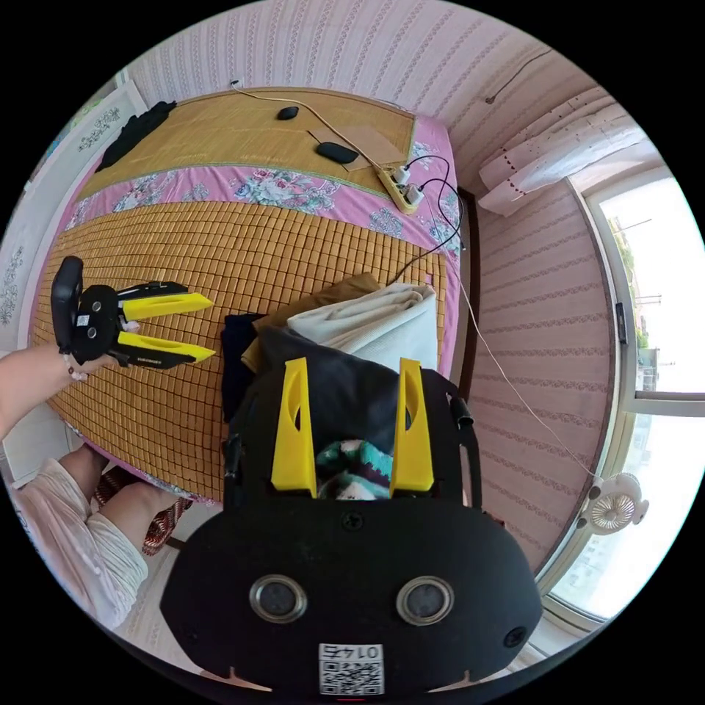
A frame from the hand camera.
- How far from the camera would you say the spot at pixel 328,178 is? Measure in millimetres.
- Around 521 mm.
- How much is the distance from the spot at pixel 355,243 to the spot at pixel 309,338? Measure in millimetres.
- Around 359 mm.
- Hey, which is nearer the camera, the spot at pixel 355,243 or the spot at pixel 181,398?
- The spot at pixel 181,398.
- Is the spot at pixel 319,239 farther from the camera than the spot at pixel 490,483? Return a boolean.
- False
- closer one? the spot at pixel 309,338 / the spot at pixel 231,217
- The spot at pixel 309,338.
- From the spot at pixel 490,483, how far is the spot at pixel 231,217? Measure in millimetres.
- Around 1582 mm.
